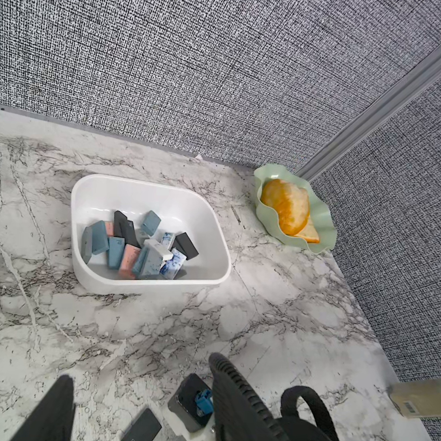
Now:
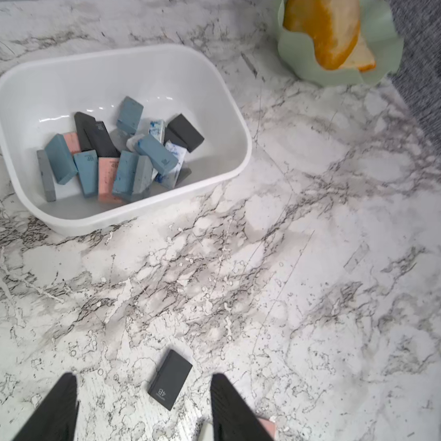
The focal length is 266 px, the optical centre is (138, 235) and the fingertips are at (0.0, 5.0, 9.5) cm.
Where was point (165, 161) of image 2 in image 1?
[170, 260]
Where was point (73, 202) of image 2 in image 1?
[99, 268]
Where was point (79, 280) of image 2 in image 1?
[88, 328]
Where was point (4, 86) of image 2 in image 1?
[84, 182]
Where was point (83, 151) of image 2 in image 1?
[116, 237]
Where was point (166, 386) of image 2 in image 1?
[137, 438]
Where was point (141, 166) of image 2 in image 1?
[153, 258]
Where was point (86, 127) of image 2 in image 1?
[122, 222]
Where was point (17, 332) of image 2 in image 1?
[32, 355]
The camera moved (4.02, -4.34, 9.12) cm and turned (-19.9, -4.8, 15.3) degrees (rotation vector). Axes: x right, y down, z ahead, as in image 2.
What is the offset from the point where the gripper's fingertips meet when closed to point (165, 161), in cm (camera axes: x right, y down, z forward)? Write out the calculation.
In image 1: (170, 260)
Lens distortion: small
With the camera's turn undone = (170, 260) rotated by (19.9, 4.8, -15.3) degrees = (187, 154)
Shift in x = 187 - 165 = 22 px
Pixels from centre = 187 - 138 = 49 px
Depth = (focal length * move right - pixels from centre * move ahead) / shift = (266 * 4.02 - 49 * 9.12) / 22 = (1069.32 - 446.88) / 22 = 622.44 / 22 = 28.3 cm
Right of the camera ≈ 2.9 cm
Down from the camera ≈ -7.4 cm
Offset = (right, down, depth) - fingertips = (2.9, -7.4, 28.3) - (0.0, 5.0, 9.5) = (2.9, -12.4, 18.8) cm
Between the fingers? no
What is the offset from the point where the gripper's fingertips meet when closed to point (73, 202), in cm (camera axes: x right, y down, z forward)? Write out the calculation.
In image 1: (99, 268)
Lens distortion: small
With the camera's turn undone = (99, 268) rotated by (19.9, 4.8, -15.3) degrees = (119, 182)
Shift in x = 119 - 73 = 46 px
Pixels from centre = 119 - 138 = -19 px
Depth = (focal length * move right - pixels from centre * move ahead) / shift = (266 * 4.02 - (-19) * 9.12) / 46 = (1069.32 - (-173.28)) / 46 = 1242.6 / 46 = 27.0 cm
Right of the camera = (x - centre x) * depth / focal length = (73 - 138) * 27.0 / 266 = -6.6 cm
Down from the camera = (y - centre y) * depth / focal length = (202 - 235) * 27.0 / 266 = -3.3 cm
Offset = (right, down, depth) - fingertips = (-6.6, -3.3, 27.0) - (0.0, 5.0, 9.5) = (-6.6, -8.3, 17.5) cm
Between the fingers? no
